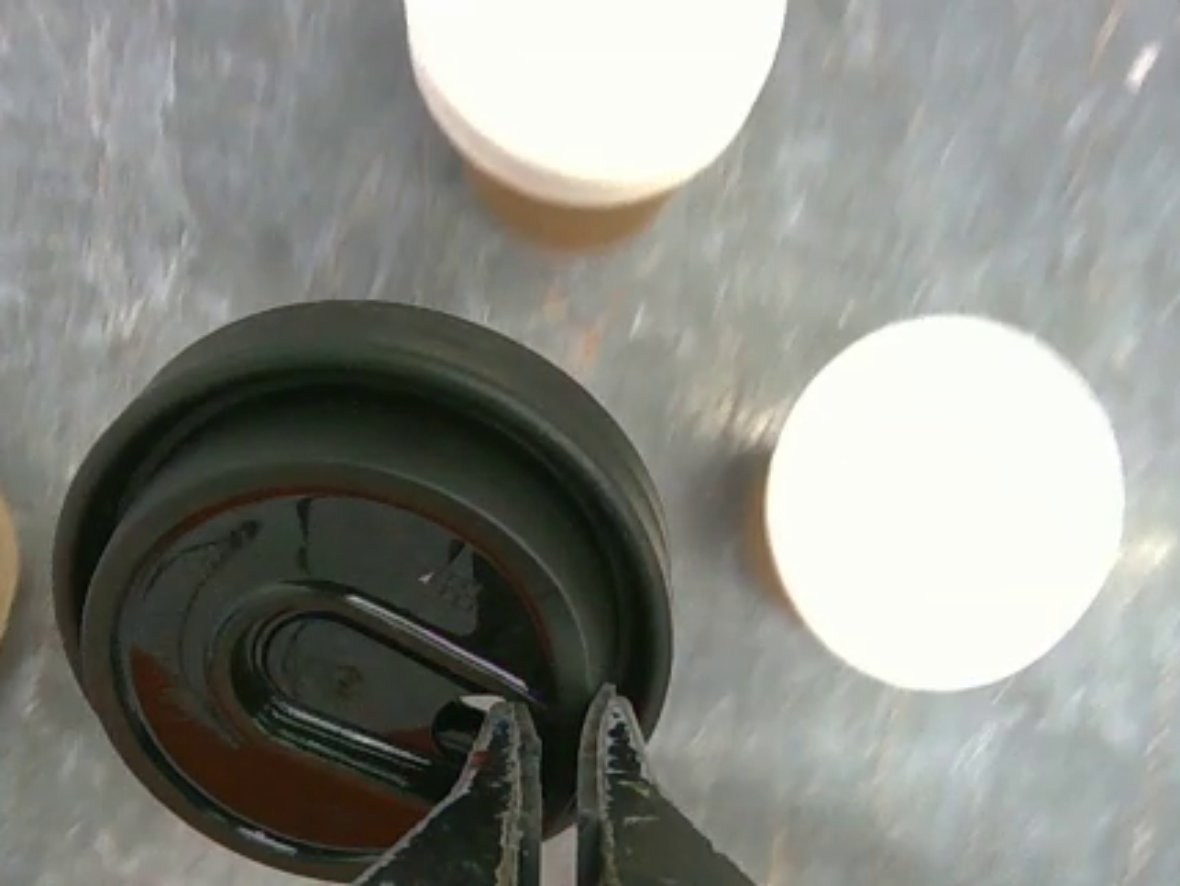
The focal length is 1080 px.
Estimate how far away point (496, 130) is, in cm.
24.6
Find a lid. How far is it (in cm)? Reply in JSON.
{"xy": [942, 502], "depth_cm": 26.3}
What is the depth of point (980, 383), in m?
0.263
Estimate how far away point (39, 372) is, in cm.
33.8
